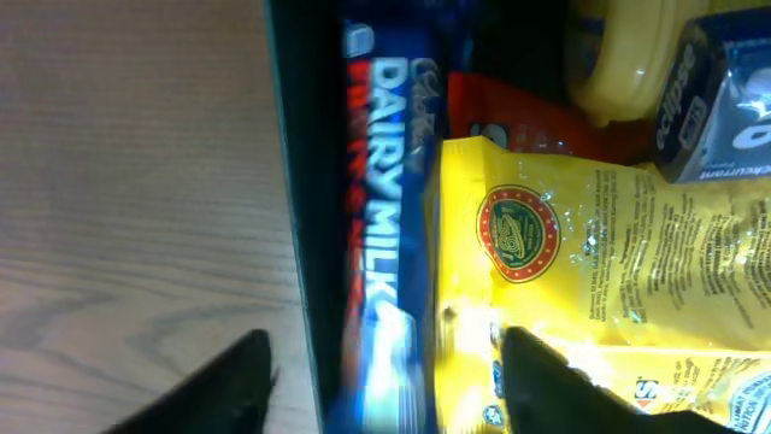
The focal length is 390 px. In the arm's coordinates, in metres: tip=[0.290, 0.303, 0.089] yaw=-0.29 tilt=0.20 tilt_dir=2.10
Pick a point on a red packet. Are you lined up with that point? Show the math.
Red packet: pixel (506, 121)
Spot straight below the gripper: (413, 227)
Error right in the picture ~ 0.036 m
Error up in the picture ~ 0.052 m
Picture right, in the arm's axes = (cos(yaw), sin(yaw)) = (cos(-0.29), sin(-0.29)) = (0.958, -0.286)
Picture up, in the arm's axes = (-sin(yaw), cos(yaw)) = (0.286, 0.958)
Move = error right * picture right + error up * picture up = 0.036 * (0.958, -0.286) + 0.052 * (0.286, 0.958) = (0.049, 0.040) m
Goal = tip + move = (0.290, 0.303) + (0.049, 0.040) = (0.339, 0.343) m
Length of the move = sqrt(0.049**2 + 0.040**2) = 0.063 m
Lined up (within 0.02 m)? 0.063 >= 0.02, so no
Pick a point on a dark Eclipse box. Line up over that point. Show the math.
Dark Eclipse box: pixel (723, 110)
Spot straight below the gripper: (413, 227)
Error right in the picture ~ 0.075 m
Error up in the picture ~ 0.058 m
Picture right, in the arm's axes = (cos(yaw), sin(yaw)) = (cos(-0.29), sin(-0.29)) = (0.958, -0.286)
Picture up, in the arm's axes = (-sin(yaw), cos(yaw)) = (0.286, 0.958)
Move = error right * picture right + error up * picture up = 0.075 * (0.958, -0.286) + 0.058 * (0.286, 0.958) = (0.088, 0.034) m
Goal = tip + move = (0.290, 0.303) + (0.088, 0.034) = (0.378, 0.337) m
Length of the move = sqrt(0.088**2 + 0.034**2) = 0.094 m
Already lined up (within 0.02 m)? 0.094 >= 0.02, so no
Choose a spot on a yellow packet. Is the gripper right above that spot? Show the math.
Yellow packet: pixel (602, 277)
Spot straight below the gripper: (413, 227)
Error right in the picture ~ 0.059 m
Error up in the picture ~ 0.011 m (as if seen from straight overhead; perspective puts the point's pixel below the landing spot)
Picture right, in the arm's axes = (cos(yaw), sin(yaw)) = (cos(-0.29), sin(-0.29)) = (0.958, -0.286)
Picture up, in the arm's axes = (-sin(yaw), cos(yaw)) = (0.286, 0.958)
Move = error right * picture right + error up * picture up = 0.059 * (0.958, -0.286) + 0.011 * (0.286, 0.958) = (0.060, -0.006) m
Goal = tip + move = (0.290, 0.303) + (0.060, -0.006) = (0.350, 0.297) m
Length of the move = sqrt(0.060**2 + (-0.006)**2) = 0.060 m
Lined up (within 0.02 m)? 0.060 >= 0.02, so no
